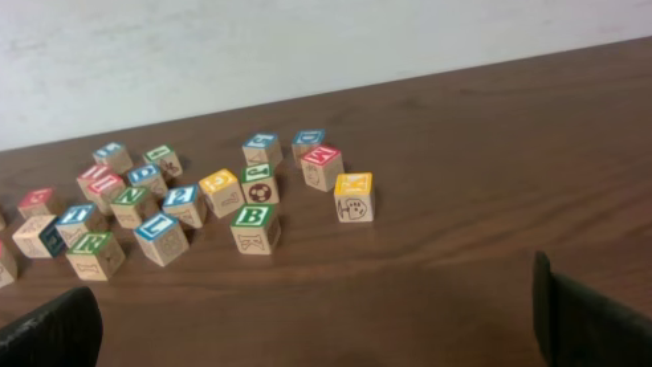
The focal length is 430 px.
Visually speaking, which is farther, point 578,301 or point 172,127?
point 172,127

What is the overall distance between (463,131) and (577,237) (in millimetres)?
178

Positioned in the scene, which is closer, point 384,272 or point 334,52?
point 384,272

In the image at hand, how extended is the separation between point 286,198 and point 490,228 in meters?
0.185

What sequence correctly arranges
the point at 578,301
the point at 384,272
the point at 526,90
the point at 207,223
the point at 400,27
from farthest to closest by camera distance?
1. the point at 400,27
2. the point at 526,90
3. the point at 207,223
4. the point at 384,272
5. the point at 578,301

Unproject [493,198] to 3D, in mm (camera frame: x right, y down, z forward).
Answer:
(142, 12, 373)

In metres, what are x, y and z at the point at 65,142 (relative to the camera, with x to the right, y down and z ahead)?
(-0.394, -0.062, 0.629)

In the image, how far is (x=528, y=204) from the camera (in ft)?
1.179

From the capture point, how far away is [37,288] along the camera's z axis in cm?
37.0

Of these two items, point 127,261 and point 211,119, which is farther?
point 211,119

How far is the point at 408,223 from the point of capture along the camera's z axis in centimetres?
36.4

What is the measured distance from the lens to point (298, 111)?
1.900ft

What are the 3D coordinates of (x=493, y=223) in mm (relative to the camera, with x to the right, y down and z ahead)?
(133, 31, 349)

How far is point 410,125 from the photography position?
49.8cm

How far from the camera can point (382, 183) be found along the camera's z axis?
16.40 inches

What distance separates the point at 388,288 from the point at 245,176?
0.174 m

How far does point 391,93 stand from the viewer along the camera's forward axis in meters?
0.579

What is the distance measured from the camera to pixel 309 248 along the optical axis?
1.172 feet

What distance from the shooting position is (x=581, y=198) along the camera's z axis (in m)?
0.355

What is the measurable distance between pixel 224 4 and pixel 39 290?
390 mm

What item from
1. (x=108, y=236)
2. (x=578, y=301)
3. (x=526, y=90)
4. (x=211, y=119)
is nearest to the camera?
(x=578, y=301)

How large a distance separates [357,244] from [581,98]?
1.067ft

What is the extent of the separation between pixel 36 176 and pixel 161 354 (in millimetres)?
394
